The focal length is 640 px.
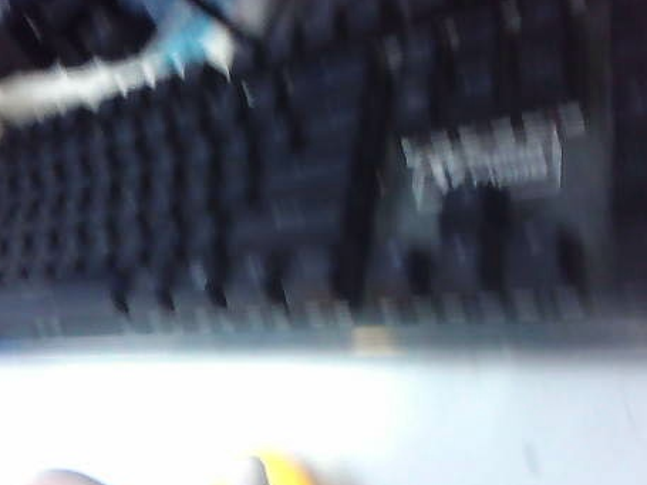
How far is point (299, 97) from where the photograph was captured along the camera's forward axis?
236mm

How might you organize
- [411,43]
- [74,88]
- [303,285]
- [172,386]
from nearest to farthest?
[303,285]
[411,43]
[172,386]
[74,88]

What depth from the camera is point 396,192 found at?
0.669 feet

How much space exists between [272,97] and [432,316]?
109mm

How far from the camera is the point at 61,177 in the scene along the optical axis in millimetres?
297

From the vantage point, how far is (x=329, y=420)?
0.21 m

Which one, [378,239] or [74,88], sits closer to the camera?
[378,239]

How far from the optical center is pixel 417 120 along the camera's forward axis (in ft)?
0.68

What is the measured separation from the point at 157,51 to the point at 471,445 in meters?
0.26

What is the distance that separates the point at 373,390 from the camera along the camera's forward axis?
21.0 cm

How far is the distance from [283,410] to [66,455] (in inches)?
4.11

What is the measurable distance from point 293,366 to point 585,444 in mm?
97

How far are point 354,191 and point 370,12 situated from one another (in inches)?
2.95

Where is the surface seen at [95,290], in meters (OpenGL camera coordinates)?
(-0.088, -0.019, -0.245)

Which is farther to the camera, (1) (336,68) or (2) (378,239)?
(1) (336,68)

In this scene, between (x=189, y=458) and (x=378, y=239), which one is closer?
(x=378, y=239)

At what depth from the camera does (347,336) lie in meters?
0.20

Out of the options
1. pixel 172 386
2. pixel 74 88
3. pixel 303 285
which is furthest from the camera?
pixel 74 88

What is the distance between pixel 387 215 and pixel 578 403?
74 mm

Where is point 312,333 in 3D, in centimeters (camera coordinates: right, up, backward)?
(-0.4, -2.9, -20.5)

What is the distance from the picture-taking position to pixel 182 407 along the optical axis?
244 millimetres

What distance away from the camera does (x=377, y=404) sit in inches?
8.13

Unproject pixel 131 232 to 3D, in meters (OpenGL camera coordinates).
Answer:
(-0.075, 0.004, -0.250)
